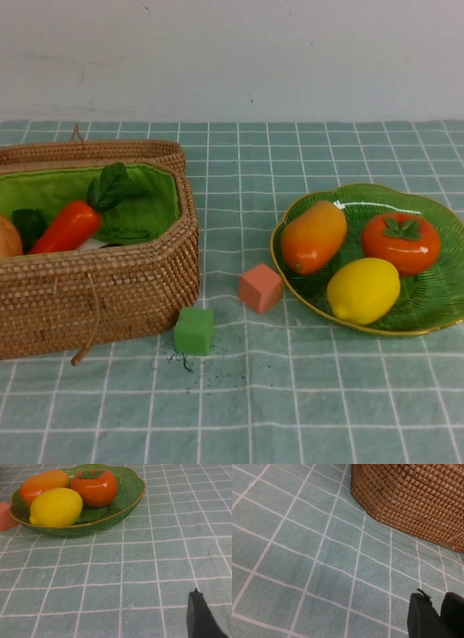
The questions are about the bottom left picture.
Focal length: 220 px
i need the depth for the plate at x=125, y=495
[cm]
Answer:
45.3 cm
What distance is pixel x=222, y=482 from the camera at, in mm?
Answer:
459 mm
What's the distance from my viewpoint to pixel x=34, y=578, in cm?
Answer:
31.5 cm
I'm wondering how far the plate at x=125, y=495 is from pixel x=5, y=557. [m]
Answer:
0.246 m
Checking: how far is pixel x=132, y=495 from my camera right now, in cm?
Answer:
43.3 cm
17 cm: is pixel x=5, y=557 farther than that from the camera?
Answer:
yes
